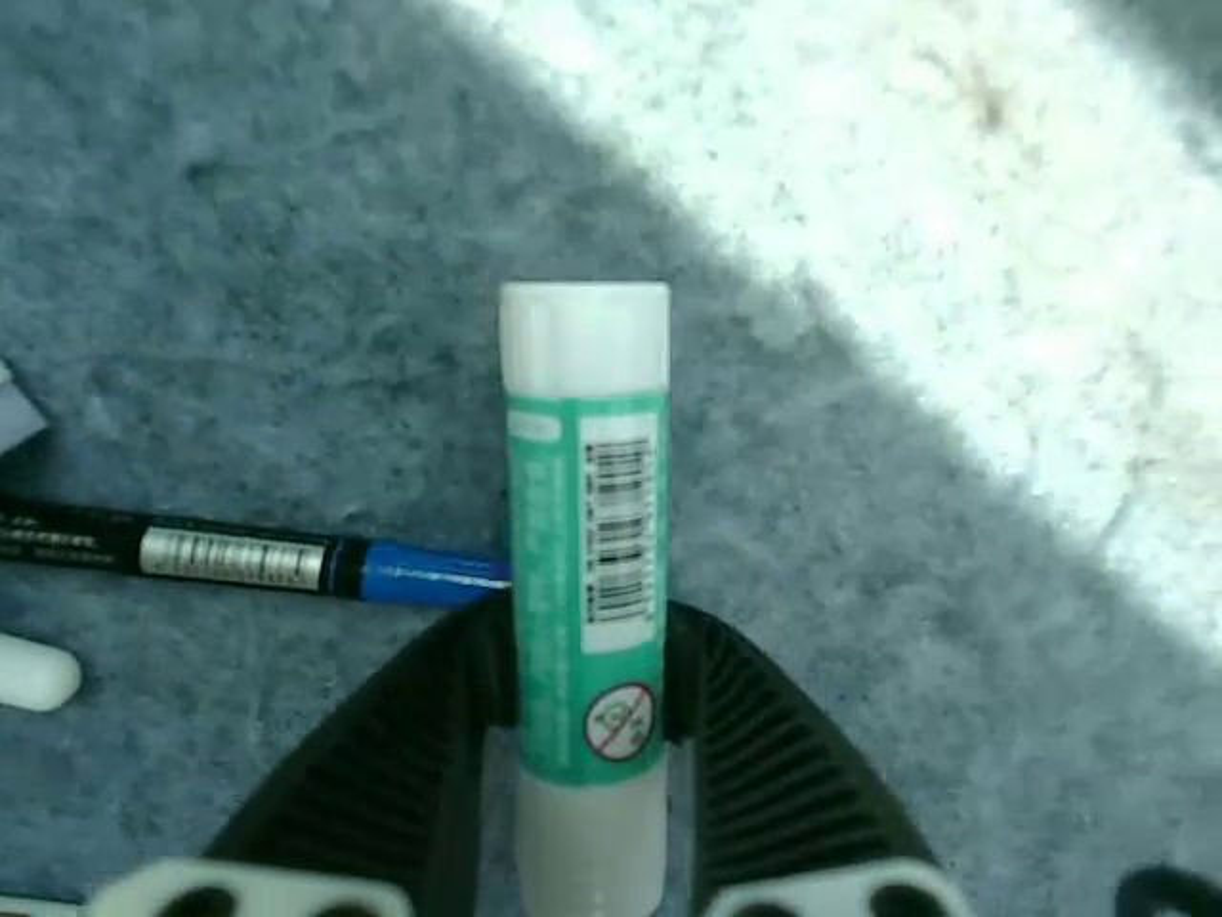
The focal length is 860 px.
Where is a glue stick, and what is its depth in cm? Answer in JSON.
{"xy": [583, 344], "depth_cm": 9.8}
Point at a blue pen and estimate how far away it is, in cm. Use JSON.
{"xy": [41, 533], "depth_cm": 13.4}
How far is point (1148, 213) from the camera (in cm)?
11.8
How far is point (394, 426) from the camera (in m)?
0.135
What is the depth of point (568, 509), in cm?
10.3
